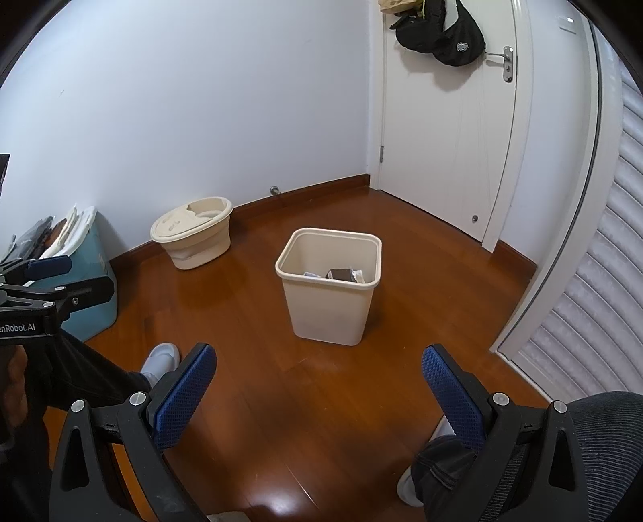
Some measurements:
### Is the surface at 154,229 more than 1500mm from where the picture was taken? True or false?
False

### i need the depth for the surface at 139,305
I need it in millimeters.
867mm

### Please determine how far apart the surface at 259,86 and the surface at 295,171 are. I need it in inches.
22.8in

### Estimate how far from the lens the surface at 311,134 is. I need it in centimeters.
131.8cm

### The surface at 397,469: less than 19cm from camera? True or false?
False

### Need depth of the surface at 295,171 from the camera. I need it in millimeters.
1411mm

